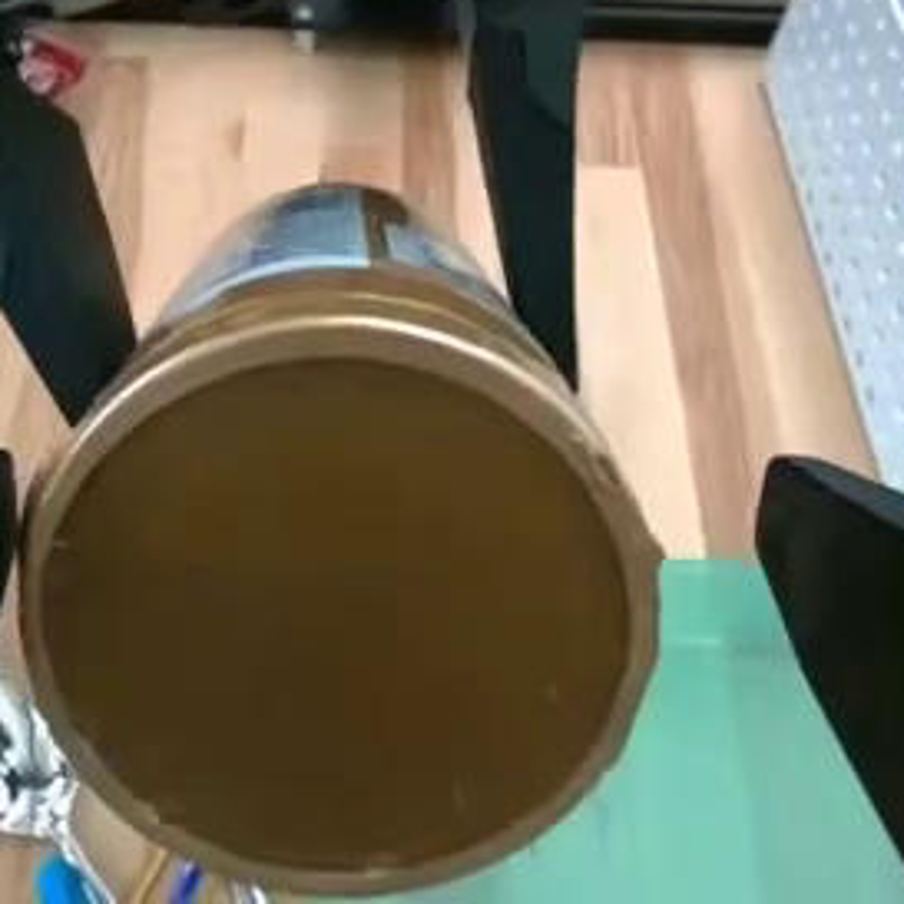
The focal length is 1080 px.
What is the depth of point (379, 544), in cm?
9.9
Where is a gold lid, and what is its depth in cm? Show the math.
Location: (342, 591)
Edges: (110, 387), (598, 778)
Span in the image = √((598 − 110)² + (778 − 387)²) = 625 px
Physical span ≈ 6.0 cm
Depth = focal length × physical span ÷ span in the image = 1080 × 6.0 ÷ 625 = 10.4 cm
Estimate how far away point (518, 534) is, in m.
0.098
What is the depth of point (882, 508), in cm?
9.1
